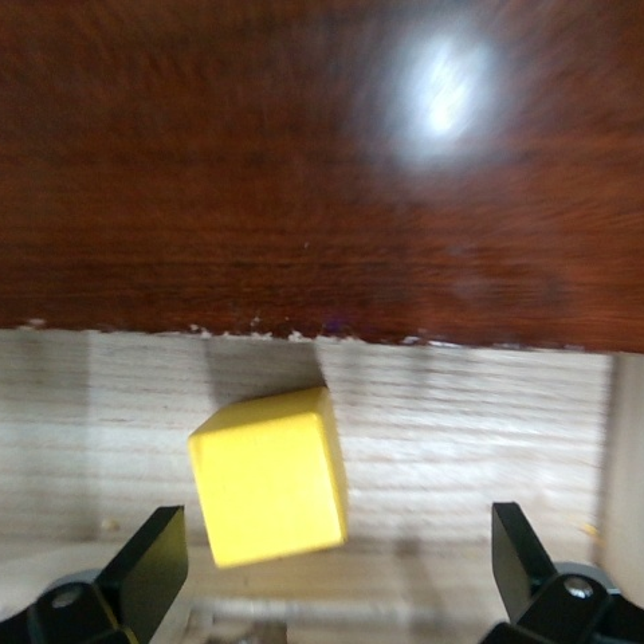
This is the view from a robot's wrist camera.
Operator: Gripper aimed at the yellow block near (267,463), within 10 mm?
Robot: No.
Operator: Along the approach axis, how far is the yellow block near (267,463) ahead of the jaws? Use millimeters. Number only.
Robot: 17
